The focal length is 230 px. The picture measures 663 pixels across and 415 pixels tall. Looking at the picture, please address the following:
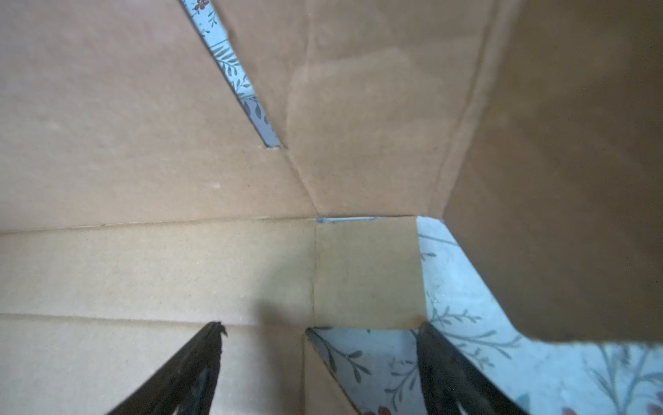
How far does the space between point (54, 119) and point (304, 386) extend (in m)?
0.14

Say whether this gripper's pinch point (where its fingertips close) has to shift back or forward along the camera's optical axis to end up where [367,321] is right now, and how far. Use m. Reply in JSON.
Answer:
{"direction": "forward", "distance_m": 0.021}

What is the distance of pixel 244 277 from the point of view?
0.431 feet

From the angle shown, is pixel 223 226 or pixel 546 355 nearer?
pixel 546 355

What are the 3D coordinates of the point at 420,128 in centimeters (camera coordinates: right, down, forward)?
(3.0, -2.0, 6.8)

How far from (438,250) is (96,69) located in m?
0.14

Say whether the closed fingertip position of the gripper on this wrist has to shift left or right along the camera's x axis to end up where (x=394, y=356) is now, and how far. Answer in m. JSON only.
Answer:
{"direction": "right", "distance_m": 0.037}

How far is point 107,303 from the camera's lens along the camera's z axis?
142 millimetres

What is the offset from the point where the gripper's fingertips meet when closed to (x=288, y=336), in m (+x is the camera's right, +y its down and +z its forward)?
(-0.015, 0.015, 0.026)

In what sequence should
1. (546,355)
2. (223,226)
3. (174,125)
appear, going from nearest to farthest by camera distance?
(174,125) < (546,355) < (223,226)

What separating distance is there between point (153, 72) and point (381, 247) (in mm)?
111

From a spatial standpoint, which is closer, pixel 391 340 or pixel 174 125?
pixel 174 125

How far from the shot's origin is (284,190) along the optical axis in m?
0.11

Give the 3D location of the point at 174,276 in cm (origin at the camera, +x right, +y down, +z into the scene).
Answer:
(-8.6, 4.1, 13.9)

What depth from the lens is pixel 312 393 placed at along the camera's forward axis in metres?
0.11

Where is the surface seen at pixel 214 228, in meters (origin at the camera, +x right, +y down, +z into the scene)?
(-0.063, 0.015, 0.142)

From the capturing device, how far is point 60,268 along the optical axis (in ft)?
0.51

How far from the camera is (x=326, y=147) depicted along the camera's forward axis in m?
0.08

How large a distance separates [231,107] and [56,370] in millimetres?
193

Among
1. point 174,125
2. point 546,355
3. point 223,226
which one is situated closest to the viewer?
point 174,125

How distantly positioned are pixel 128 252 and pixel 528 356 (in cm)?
21.9

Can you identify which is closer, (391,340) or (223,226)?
(391,340)

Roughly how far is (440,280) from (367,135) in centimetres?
8.2

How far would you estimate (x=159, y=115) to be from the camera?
2.89 inches

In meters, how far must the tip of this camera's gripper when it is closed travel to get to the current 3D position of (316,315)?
0.03

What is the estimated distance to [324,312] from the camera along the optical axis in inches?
4.72

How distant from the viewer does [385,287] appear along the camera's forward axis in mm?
117
